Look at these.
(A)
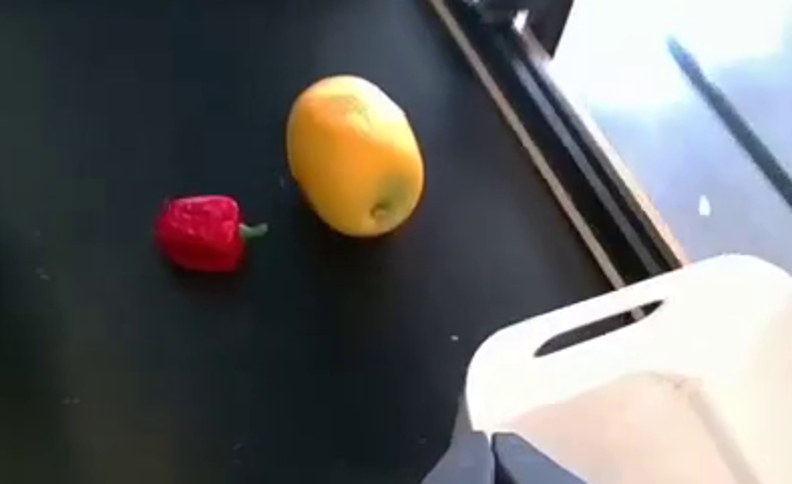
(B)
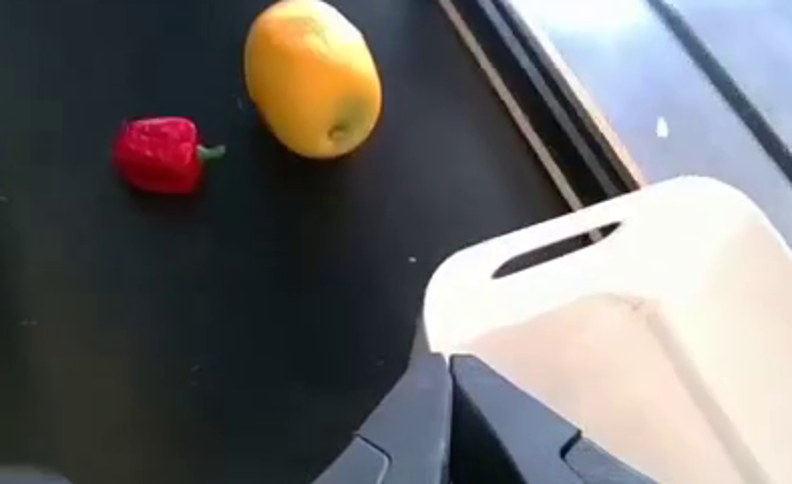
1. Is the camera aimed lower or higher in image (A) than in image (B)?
higher
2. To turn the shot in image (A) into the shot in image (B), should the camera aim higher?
no
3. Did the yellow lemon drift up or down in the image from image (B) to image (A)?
down
